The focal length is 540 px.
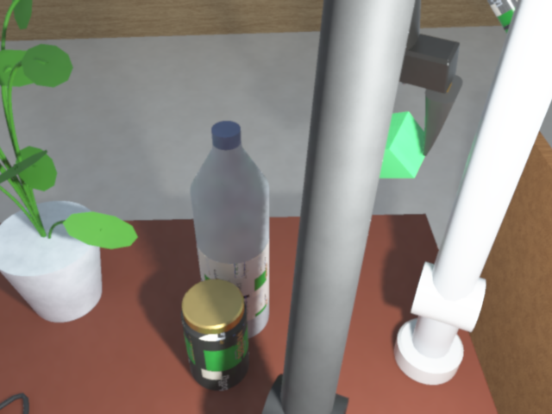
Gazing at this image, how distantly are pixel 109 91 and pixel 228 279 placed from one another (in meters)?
2.052

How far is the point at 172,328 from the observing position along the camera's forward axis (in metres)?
0.737

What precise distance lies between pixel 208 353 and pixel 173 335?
13.7 cm

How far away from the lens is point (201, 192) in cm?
57.2

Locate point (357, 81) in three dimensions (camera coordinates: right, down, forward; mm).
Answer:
(44, -67, 291)

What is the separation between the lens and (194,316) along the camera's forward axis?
58.9cm

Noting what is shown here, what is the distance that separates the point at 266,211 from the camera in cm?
60.5

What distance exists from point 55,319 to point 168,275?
167 mm

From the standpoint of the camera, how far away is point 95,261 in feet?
2.333

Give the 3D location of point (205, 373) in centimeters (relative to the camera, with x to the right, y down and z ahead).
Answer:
(-8.4, 19.7, 63.9)

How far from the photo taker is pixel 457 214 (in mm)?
526

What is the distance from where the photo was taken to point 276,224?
2.915ft

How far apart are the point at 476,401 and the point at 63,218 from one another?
578 mm

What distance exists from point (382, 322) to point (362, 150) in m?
0.484

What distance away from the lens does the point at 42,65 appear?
0.453 m

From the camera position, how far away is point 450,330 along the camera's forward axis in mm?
629

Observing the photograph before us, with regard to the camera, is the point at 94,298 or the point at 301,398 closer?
the point at 301,398

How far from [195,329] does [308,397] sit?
0.184m

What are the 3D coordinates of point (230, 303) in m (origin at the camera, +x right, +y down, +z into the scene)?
(-0.051, 0.108, 0.603)
